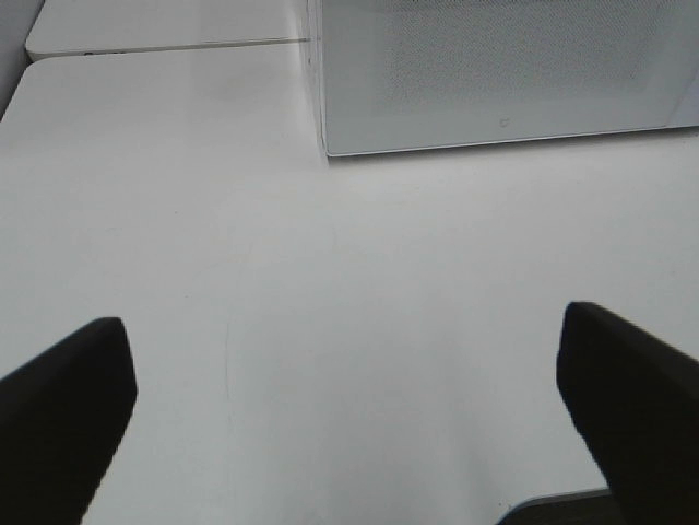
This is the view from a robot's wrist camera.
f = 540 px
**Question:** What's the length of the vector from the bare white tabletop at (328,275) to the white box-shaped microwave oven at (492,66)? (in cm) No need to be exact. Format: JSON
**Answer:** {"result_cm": 24}

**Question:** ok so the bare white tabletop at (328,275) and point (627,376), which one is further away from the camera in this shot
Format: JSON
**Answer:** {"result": "bare white tabletop at (328,275)"}

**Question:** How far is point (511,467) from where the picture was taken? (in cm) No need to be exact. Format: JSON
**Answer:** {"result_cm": 35}

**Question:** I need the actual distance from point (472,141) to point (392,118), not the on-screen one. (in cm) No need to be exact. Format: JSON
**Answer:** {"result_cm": 9}

